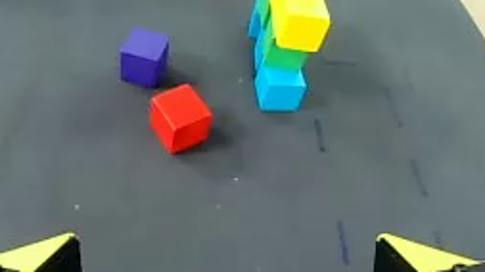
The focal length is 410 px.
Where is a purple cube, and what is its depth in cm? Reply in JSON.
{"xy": [142, 56], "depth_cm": 28.8}
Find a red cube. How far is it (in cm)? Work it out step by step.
Pixel: (181, 117)
Edge pixels: (166, 90), (194, 145)
Apparent span = √((194 − 166)² + (145 − 90)²) = 62 px
Real span ≈ 4.2 cm
Depth = focal length × real span / apparent span = 410 × 4.2 / 62 = 27.8 cm
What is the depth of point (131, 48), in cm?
29.1
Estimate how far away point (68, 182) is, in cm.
24.3
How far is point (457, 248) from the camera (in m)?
0.268
